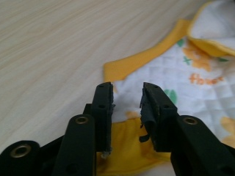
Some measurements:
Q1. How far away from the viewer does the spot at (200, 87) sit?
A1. About 13.9cm

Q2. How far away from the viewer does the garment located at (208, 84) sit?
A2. About 14.2cm

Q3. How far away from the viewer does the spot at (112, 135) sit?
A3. About 10.8cm

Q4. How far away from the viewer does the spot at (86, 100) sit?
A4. About 14.0cm

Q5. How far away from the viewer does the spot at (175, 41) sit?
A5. About 16.6cm

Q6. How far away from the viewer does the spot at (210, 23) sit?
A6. About 13.7cm

